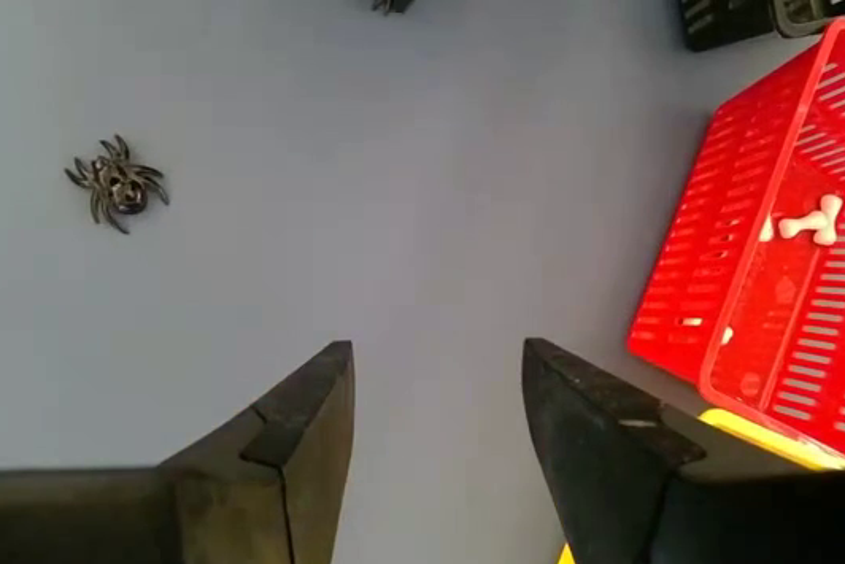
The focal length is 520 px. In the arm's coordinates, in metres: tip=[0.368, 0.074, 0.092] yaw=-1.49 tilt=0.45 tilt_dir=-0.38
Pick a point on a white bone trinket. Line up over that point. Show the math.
White bone trinket: pixel (802, 224)
Spot straight below the gripper: (362, 341)
Error right in the image ~ 0.217 m
Error up in the image ~ 0.055 m
Image right, in the arm's axes = (cos(yaw), sin(yaw)) = (cos(-1.49), sin(-1.49)) = (0.081, -0.997)
Image up, in the arm's axes = (-sin(yaw), cos(yaw)) = (0.997, 0.081)
Move = error right * image right + error up * image up = 0.217 * (0.081, -0.997) + 0.055 * (0.997, 0.081) = (0.072, -0.212) m
Goal = tip + move = (0.368, 0.074) + (0.072, -0.212) = (0.440, -0.138) m
Distance to move = sqrt(0.072**2 + (-0.212)**2) = 0.224 m
Already lined up (within 0.02 m)? 0.224 >= 0.02, so no
